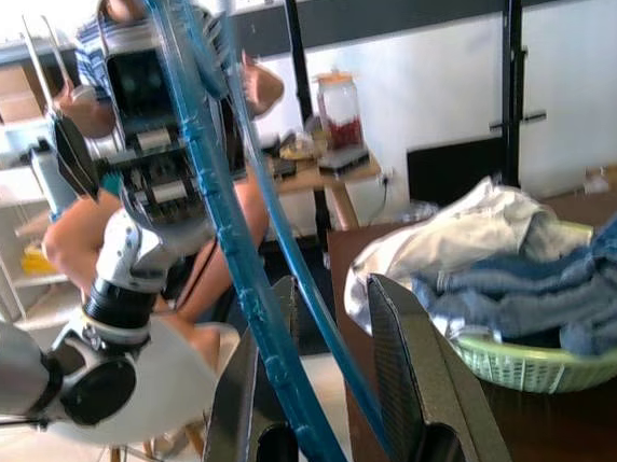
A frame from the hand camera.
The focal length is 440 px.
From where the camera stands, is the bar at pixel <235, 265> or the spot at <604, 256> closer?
bar at pixel <235, 265>
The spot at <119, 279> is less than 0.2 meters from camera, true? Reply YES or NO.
NO
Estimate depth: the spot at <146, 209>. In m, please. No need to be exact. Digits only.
0.25
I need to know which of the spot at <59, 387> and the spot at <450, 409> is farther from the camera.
spot at <59, 387>
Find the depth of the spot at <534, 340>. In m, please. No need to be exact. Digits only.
0.44
